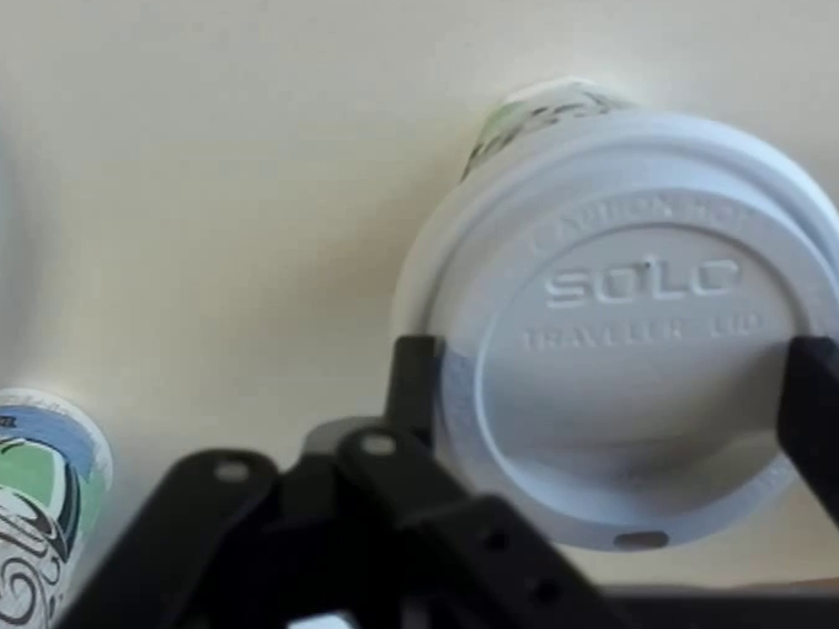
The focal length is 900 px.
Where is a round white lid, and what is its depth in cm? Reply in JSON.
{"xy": [645, 339], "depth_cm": 16.0}
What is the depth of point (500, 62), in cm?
27.6
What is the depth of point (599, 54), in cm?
27.5
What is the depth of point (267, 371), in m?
0.321
